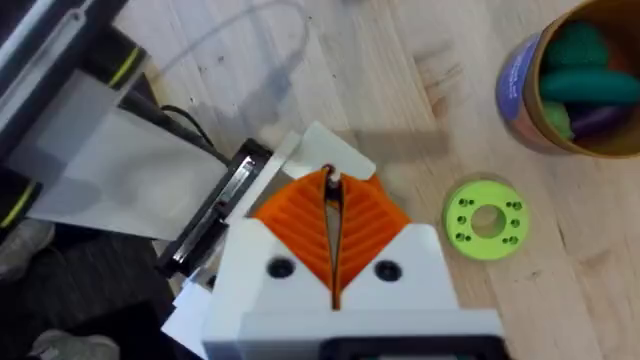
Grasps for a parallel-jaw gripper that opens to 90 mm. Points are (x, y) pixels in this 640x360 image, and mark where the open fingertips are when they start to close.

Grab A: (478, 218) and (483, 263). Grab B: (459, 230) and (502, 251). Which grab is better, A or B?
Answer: A

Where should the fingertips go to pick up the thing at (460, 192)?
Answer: [[455, 258], [483, 215]]

